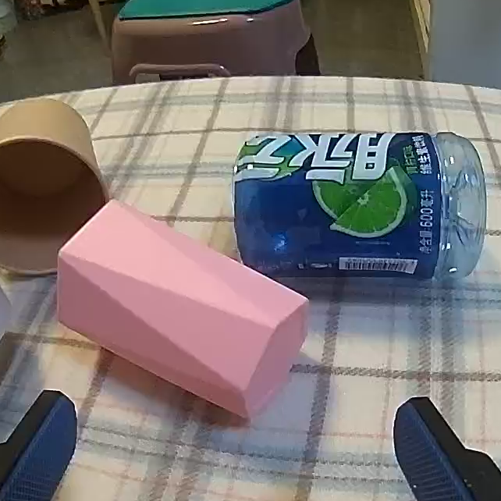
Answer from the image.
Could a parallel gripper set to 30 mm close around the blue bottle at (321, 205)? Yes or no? No
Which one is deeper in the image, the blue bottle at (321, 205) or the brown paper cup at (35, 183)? brown paper cup
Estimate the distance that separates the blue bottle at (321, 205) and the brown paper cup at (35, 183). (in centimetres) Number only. 20.6
